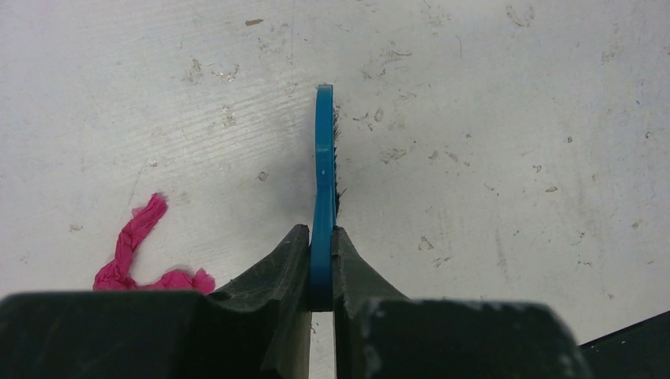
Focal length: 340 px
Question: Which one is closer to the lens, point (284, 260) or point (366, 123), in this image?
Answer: point (284, 260)

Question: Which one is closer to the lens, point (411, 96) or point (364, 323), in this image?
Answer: point (364, 323)

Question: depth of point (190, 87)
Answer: 24.1 cm

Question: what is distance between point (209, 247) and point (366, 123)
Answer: 15.2 cm

